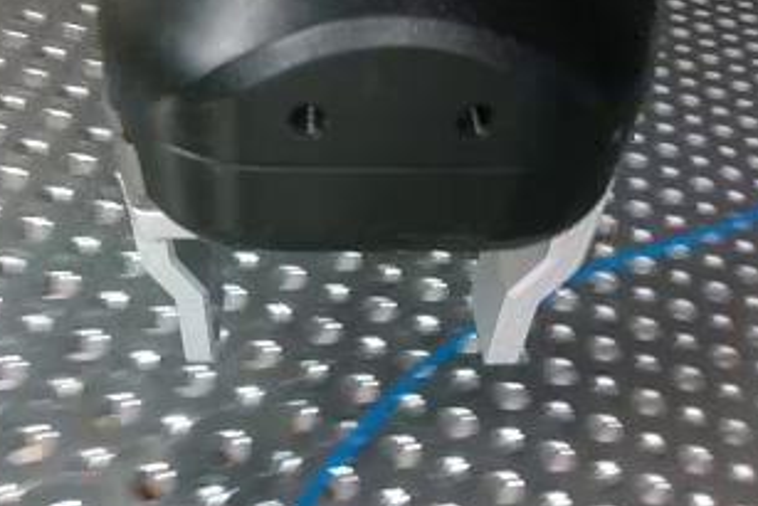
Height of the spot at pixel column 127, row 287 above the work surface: 0.0cm
